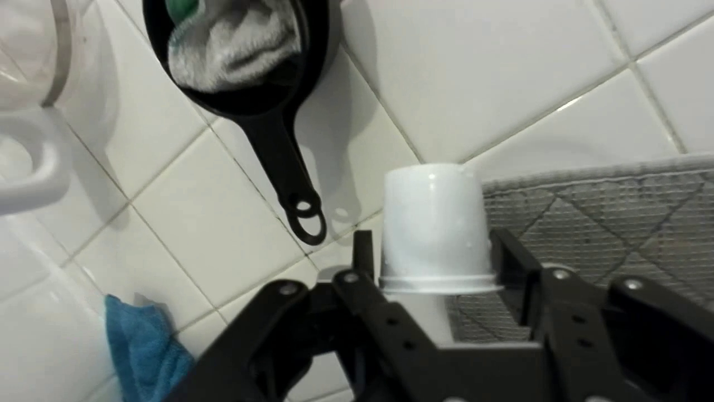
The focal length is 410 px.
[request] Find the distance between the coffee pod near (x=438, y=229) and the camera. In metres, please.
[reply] The depth is 0.154 metres.
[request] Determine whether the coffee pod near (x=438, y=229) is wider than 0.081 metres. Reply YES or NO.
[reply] NO
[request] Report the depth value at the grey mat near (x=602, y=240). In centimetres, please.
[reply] 21.9 centimetres or so.
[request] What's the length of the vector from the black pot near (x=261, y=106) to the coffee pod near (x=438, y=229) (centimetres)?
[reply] 10.4 centimetres
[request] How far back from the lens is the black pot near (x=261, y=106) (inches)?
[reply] It's about 7.7 inches away.
